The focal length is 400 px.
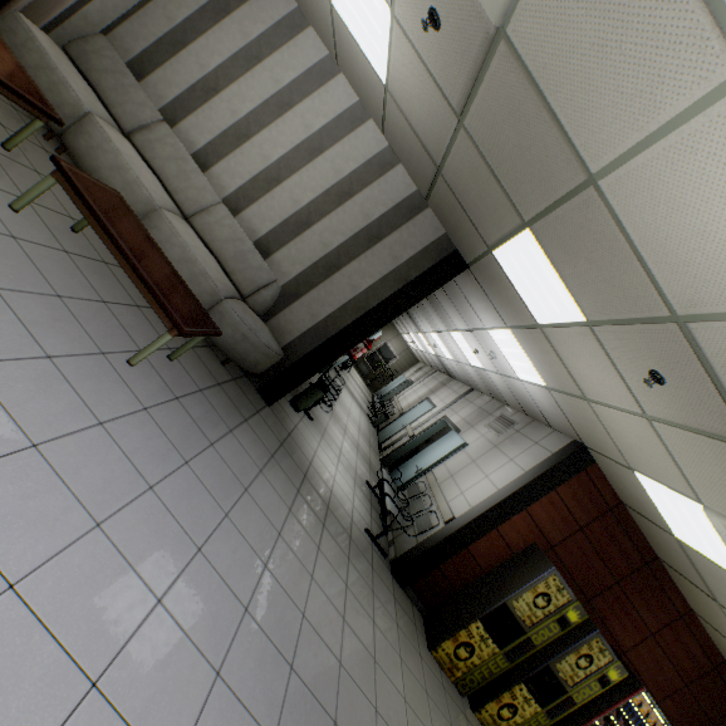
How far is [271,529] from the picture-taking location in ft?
11.6

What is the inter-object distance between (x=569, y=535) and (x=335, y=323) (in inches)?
177

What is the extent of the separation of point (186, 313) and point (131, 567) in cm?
200

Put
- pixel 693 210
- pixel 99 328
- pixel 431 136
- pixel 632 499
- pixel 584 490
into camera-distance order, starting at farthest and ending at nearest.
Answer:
pixel 584 490, pixel 632 499, pixel 431 136, pixel 99 328, pixel 693 210

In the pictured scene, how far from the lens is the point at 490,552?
5.65m

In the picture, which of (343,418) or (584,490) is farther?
(343,418)

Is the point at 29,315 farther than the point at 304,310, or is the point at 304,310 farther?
the point at 304,310

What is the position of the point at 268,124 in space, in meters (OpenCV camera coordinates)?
(-1.21, -3.05, 5.30)

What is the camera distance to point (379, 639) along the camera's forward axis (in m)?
4.02

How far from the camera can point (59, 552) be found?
1.79 metres

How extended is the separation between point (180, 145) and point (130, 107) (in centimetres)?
64

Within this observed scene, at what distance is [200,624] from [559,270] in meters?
3.56

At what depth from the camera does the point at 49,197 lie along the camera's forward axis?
379cm

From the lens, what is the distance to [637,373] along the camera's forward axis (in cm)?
321

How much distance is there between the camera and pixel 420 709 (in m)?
3.84

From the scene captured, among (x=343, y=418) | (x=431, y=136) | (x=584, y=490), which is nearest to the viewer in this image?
(x=431, y=136)

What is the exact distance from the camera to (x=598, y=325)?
3311mm

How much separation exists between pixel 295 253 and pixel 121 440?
348cm

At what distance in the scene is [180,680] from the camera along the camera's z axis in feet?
6.21

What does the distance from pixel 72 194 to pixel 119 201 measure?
1.90 ft

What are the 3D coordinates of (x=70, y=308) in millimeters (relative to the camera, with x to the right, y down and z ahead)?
(-2122, -392, 3005)

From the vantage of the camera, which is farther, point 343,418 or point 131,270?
point 343,418

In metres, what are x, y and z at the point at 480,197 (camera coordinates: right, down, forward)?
(1.12, -1.57, 3.84)
